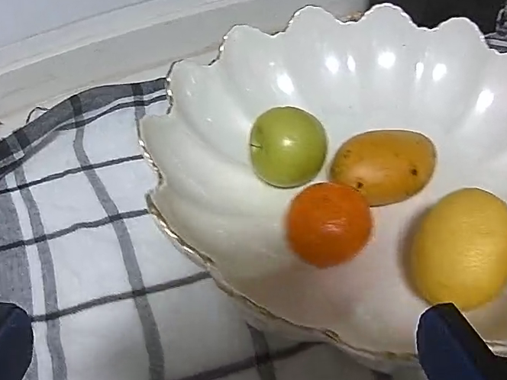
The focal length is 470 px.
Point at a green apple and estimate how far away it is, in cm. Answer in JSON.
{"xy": [287, 146], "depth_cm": 26.9}
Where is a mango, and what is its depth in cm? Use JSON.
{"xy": [382, 166], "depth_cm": 25.4}
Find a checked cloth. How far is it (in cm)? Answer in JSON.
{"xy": [116, 265], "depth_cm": 27.4}
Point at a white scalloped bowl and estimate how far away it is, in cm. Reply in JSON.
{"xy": [391, 82], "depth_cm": 34.0}
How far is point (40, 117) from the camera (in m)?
0.365
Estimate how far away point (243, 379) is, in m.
0.213
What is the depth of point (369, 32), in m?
0.341
